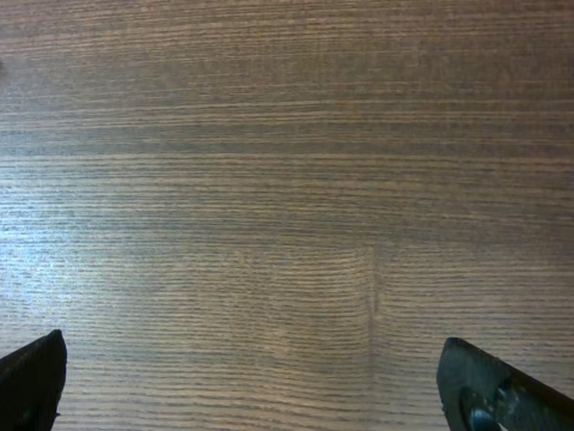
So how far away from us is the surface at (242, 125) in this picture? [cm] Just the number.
19.1
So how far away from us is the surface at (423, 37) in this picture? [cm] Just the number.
19.7
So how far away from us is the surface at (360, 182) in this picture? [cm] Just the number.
18.7
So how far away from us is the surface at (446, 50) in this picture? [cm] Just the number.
19.6
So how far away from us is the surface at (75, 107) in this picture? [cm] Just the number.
19.2
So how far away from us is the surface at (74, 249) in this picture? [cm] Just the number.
18.2
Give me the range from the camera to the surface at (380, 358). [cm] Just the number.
17.7
